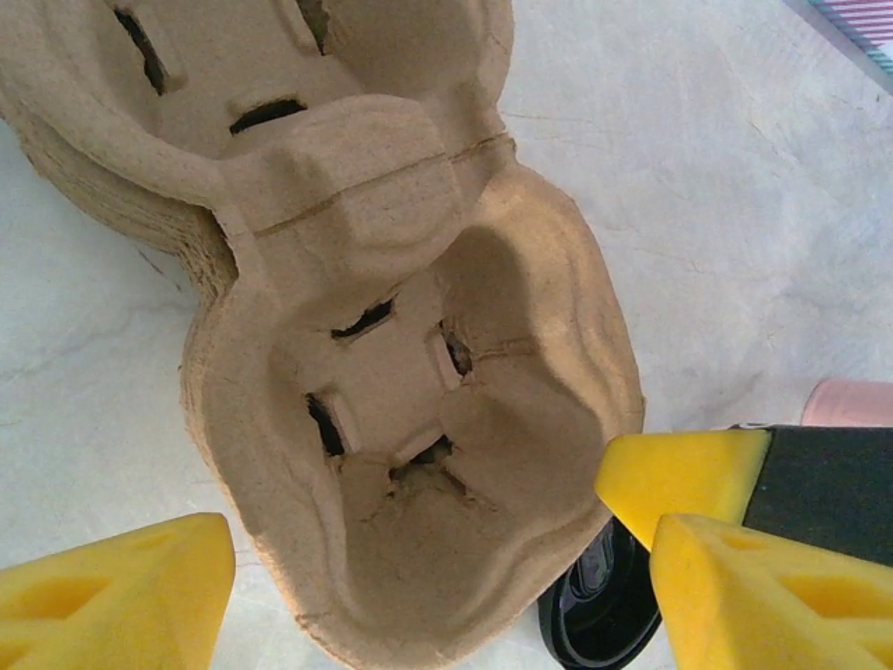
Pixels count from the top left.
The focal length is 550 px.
Input: Estimate how far the black lid sits to the left or right of the gripper tips. [centimetres] Return JSON. Count left as positive.
Output: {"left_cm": -7.8}
Input: Along the line the hand is pointing, how far ahead of the fingertips does the black lid lie? [centimetres] Return JSON.
Output: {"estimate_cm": 10.9}
